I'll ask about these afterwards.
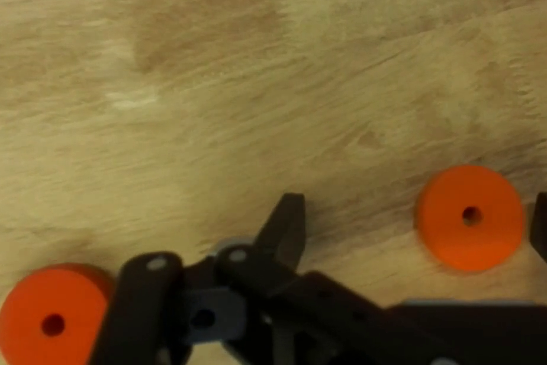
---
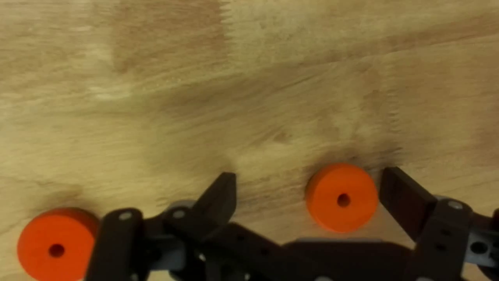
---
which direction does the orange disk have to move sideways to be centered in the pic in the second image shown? left
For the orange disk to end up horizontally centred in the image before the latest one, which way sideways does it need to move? left
